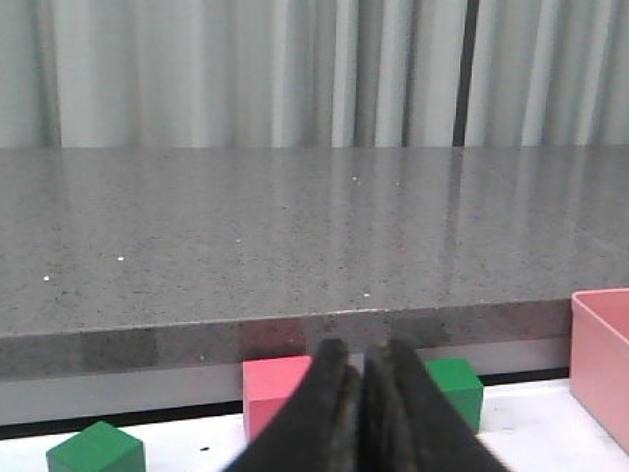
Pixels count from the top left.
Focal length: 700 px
<question>Is distance camera to the spot at pixel 32,50 smaller than 0.56 metres?</question>
<answer>no</answer>
<question>Seen from the camera, which is farther off, the spot at pixel 429,379 or the spot at pixel 596,216? Use a full sentence.</question>
<answer>Comparing the spot at pixel 429,379 with the spot at pixel 596,216, the object at greater depth is the spot at pixel 596,216.</answer>
<question>How far away from the viewer does the spot at pixel 608,2 sit? Use a full sentence.</question>
<answer>The spot at pixel 608,2 lies at roughly 1.23 metres from the camera.</answer>
<question>What's the range from the camera to the spot at pixel 526,60? Use a full sentence.</question>
<answer>From the viewpoint of this photo, the spot at pixel 526,60 is 1.27 metres away.</answer>
<question>what is distance of the spot at pixel 306,86 to the camera
Use a full sentence.</question>
<answer>The spot at pixel 306,86 lies at roughly 1.23 metres from the camera.</answer>
<question>Looking at this photo, what's the depth of the spot at pixel 356,112? Use a full sentence.</question>
<answer>The depth at the spot at pixel 356,112 is 1.26 metres.</answer>
